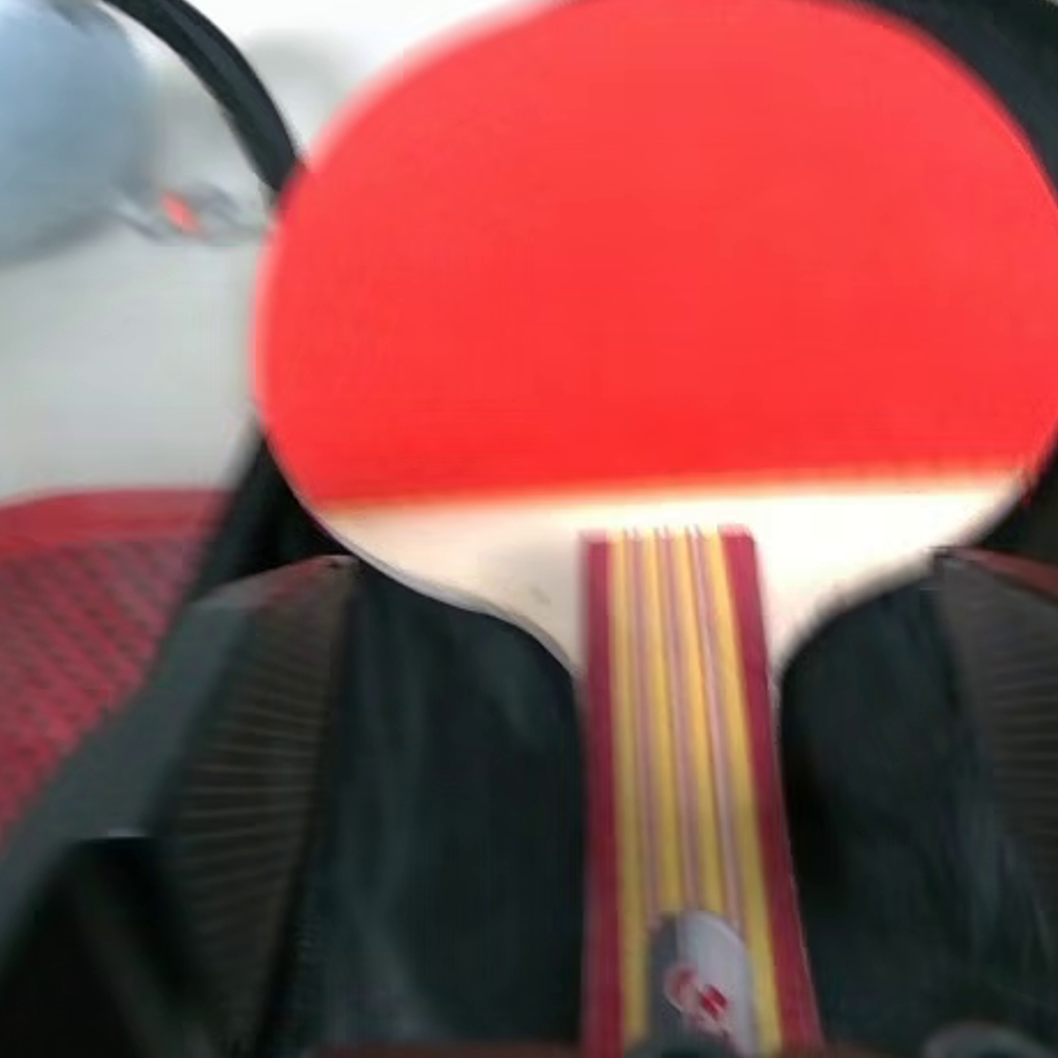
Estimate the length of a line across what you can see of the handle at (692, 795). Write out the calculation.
Real size: about 2.5 cm
Edges: (588, 795), (777, 795)
Size in the image = 777 - 588 = 189 px
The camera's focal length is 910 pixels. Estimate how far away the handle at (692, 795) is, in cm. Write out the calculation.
Distance from the camera = focal length * real size / size in the image = 910 * 2.5 / 189 = 12.0 cm
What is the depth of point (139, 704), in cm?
6.6
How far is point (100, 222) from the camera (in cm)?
25.6
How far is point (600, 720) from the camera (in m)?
0.129
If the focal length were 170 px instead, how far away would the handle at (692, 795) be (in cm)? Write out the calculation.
Distance from the camera = focal length * real size / size in the image = 170 * 2.5 / 189 = 2.2 cm
